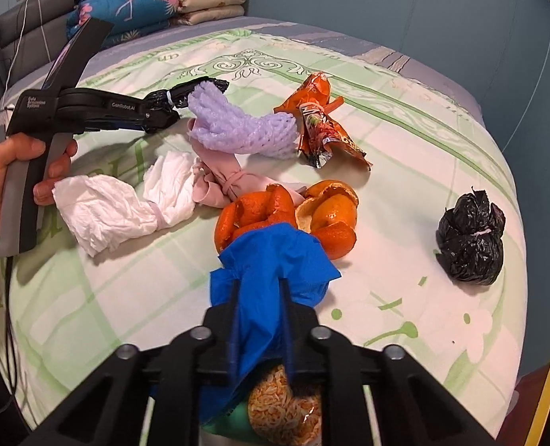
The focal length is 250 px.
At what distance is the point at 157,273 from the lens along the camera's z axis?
154mm

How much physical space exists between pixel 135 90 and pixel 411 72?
98.4cm

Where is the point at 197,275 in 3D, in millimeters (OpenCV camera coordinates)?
(-53, 36, 158)

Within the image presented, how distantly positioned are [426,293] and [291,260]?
11.8cm

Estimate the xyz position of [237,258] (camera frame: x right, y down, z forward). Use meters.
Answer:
(-0.020, 0.019, 0.129)

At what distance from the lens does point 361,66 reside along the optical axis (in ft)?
1.593

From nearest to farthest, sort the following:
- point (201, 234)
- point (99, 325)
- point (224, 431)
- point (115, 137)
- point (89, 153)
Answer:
point (224, 431) → point (99, 325) → point (201, 234) → point (89, 153) → point (115, 137)

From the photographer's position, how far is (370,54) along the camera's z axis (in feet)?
2.755

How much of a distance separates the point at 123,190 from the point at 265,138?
0.384 ft

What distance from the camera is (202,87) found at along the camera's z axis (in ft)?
0.516

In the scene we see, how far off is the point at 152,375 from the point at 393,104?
46.7 centimetres

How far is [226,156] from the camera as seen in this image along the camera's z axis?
18.8 cm

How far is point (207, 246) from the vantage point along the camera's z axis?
0.174 metres

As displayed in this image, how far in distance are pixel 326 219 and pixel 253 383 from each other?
11.5cm

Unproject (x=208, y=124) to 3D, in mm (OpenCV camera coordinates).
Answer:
(-45, -69, 155)

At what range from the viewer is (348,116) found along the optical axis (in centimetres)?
32.3

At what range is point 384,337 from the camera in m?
0.138

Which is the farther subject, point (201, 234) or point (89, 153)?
point (89, 153)

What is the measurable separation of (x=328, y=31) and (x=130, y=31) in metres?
1.185

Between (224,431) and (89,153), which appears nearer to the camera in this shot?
(224,431)

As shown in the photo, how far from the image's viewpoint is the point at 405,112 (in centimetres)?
34.3

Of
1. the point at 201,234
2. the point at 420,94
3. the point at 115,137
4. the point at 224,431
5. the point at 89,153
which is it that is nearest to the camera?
the point at 224,431

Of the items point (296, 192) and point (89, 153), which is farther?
point (89, 153)
